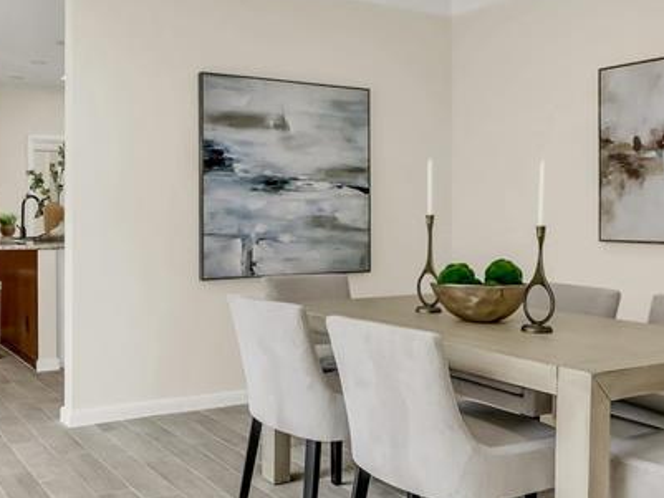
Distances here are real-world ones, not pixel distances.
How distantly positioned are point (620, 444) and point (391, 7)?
149 inches

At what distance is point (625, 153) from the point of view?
4.43 metres

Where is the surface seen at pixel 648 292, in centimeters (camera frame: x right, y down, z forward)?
(164, 22, 438)

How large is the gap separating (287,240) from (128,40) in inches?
58.4

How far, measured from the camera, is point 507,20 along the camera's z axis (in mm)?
5238

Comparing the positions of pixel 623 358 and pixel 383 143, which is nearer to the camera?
pixel 623 358

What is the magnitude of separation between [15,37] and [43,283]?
8.31 feet

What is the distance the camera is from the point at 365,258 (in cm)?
537

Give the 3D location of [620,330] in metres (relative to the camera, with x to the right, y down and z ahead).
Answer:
(0.95, 0.27, 2.80)

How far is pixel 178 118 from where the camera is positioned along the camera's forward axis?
4.69 m

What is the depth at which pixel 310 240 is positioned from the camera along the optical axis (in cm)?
516

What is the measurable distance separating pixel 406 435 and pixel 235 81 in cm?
306

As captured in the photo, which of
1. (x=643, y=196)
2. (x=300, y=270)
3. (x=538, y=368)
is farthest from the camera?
(x=300, y=270)

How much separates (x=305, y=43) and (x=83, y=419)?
2549 mm

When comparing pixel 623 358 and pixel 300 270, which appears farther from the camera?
pixel 300 270

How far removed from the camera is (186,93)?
4.70 meters

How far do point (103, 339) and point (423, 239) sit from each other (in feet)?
7.32

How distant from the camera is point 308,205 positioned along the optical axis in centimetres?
515

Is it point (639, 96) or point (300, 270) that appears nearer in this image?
point (639, 96)

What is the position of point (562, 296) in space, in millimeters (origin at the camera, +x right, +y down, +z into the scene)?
(982, 202, 3603)

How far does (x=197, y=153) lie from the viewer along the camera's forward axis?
4763mm

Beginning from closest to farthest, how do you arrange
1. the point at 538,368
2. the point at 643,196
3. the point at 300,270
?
the point at 538,368 < the point at 643,196 < the point at 300,270

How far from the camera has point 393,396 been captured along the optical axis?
227 centimetres
